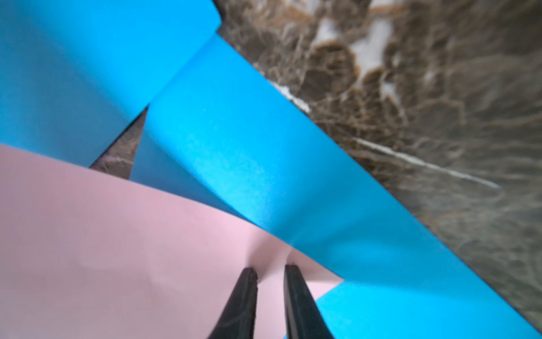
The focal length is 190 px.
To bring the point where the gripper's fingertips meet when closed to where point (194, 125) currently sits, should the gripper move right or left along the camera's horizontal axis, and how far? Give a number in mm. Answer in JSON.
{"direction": "left", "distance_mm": 28}

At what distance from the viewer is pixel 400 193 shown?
0.206 ft

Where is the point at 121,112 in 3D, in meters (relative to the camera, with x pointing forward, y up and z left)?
(0.075, 0.021, 0.058)

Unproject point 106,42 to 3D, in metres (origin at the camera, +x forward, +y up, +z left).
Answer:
(0.062, 0.038, 0.053)

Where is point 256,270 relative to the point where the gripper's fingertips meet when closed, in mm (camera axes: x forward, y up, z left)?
(4, 1, 7)

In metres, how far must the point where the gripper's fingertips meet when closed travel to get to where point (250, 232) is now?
0.026

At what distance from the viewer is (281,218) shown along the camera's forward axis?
0.080 metres

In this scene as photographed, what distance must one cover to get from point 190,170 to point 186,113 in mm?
23

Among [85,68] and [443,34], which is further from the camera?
[85,68]

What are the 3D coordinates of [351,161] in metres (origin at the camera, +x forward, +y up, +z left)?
(0.062, 0.002, -0.027)

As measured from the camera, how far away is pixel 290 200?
0.074 metres

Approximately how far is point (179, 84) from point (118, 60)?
0.072 ft

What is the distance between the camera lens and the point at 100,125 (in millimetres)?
81

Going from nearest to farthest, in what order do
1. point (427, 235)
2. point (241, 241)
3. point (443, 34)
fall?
point (443, 34), point (427, 235), point (241, 241)

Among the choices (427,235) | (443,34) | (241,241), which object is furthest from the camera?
(241,241)

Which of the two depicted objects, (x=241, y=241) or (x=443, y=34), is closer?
(x=443, y=34)

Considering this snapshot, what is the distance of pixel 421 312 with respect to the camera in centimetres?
8.2

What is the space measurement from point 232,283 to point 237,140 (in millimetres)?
83

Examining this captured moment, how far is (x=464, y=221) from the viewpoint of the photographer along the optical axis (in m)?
0.061

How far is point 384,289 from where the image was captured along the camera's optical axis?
0.267ft

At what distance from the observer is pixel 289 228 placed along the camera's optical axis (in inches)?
3.21

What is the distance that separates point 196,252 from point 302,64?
4.00 inches

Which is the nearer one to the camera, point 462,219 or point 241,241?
point 462,219

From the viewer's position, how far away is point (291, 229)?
0.266ft

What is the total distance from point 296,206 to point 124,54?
7.7 cm

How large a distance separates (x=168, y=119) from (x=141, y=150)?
0.078 ft
